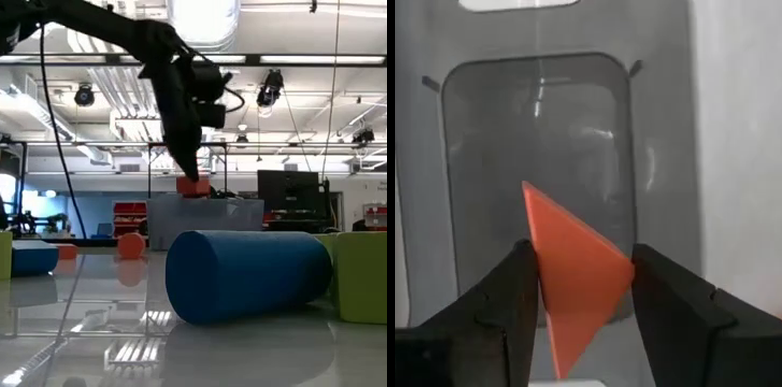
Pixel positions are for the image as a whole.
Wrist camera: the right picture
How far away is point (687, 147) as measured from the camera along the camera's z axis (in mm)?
231

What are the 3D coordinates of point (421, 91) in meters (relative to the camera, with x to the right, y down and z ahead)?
(-0.107, -0.066, 0.212)

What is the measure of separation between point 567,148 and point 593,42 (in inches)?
2.72

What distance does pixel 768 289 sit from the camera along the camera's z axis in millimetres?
241

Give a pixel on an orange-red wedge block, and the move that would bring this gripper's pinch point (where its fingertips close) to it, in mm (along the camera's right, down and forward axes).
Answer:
(572, 279), offset (-4, 5, -7)

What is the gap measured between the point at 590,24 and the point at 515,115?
7.5 centimetres

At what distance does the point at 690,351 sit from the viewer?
6.9cm

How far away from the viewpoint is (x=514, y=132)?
22.1 centimetres

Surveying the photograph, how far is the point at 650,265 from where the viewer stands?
9.0 centimetres

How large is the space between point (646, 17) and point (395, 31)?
16.0 centimetres

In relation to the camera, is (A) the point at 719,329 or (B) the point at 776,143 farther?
(B) the point at 776,143

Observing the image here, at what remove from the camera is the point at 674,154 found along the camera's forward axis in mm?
231

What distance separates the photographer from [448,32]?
212mm

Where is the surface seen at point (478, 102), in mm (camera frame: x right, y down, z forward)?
(-71, -58, 217)

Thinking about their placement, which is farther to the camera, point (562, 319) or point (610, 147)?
point (610, 147)

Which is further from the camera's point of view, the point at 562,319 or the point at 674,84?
the point at 674,84

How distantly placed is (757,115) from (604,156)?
101mm

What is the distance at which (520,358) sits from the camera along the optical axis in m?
0.074
